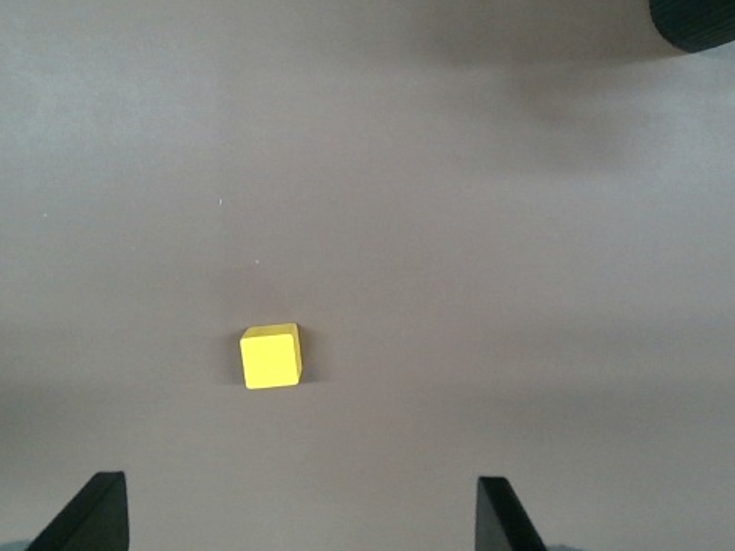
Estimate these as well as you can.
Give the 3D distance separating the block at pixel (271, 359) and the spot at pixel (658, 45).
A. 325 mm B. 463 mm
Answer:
B
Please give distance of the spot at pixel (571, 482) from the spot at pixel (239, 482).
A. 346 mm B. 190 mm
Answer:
A
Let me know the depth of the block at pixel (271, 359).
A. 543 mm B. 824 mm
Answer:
A
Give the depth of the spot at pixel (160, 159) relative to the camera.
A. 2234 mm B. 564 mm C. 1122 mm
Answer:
B
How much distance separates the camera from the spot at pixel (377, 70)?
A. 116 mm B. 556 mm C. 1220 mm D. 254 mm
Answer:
B
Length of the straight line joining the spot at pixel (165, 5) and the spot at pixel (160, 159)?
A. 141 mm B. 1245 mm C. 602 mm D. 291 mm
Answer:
A
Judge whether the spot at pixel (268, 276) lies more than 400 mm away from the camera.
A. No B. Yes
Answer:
B
